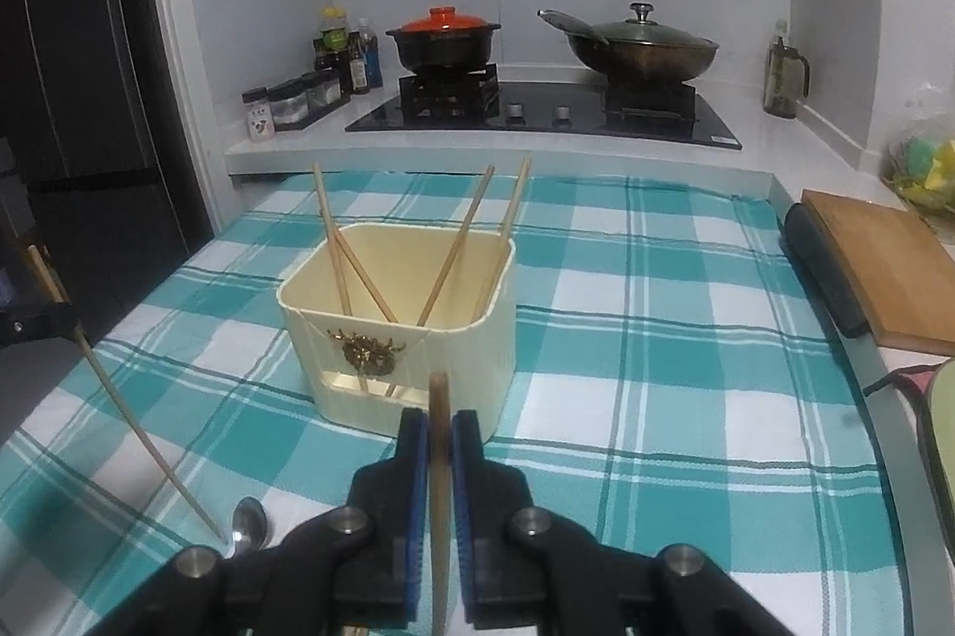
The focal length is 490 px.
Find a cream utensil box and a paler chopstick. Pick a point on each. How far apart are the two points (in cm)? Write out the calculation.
Cream utensil box: at (335, 346), depth: about 34.4 cm
Paler chopstick: at (509, 220), depth: about 38.0 cm
Difference in the image plane: about 16.0 cm
Depth difference = 38.0 - 34.4 = 3.6 cm
Distance = sqrt(difference in the image plane^2 + depth difference^2) = sqrt(16.0^2 + 3.6^2) = 16.4 cm
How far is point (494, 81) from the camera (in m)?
1.064
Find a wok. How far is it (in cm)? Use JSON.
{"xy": [638, 50], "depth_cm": 75.6}
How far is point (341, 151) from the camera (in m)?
0.861
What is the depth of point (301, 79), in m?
1.026
